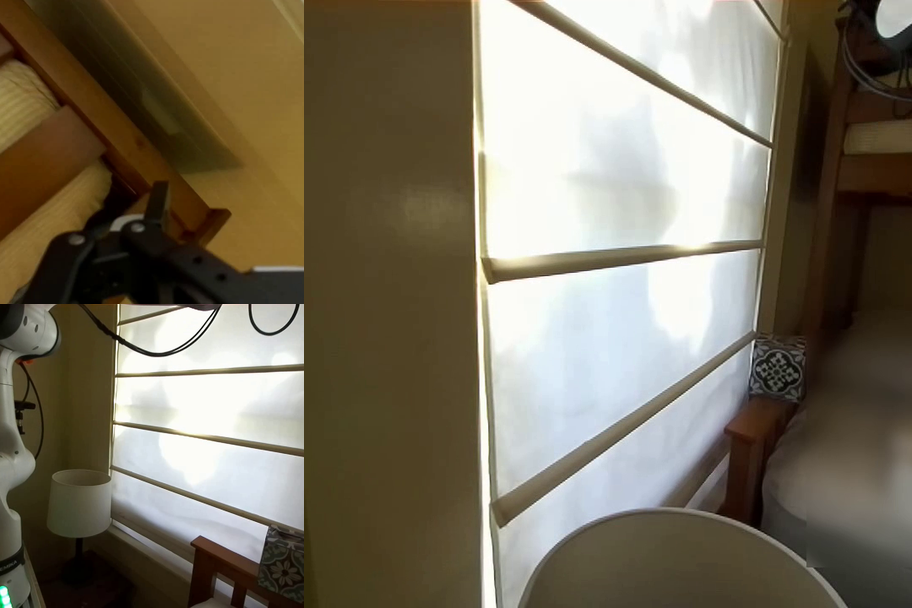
Which is the more distant of the point at (261,212) and the point at (178,199)? Answer in a sentence. -> It's the point at (261,212).
From this vantage point, how far off is the wooden bunk bed near (120,117)? Answer in a sentence. -> The camera is 430 mm from the wooden bunk bed near (120,117).
What depth does the camera see the point at (172,123) at? Tell me briefly. -> 554 mm.
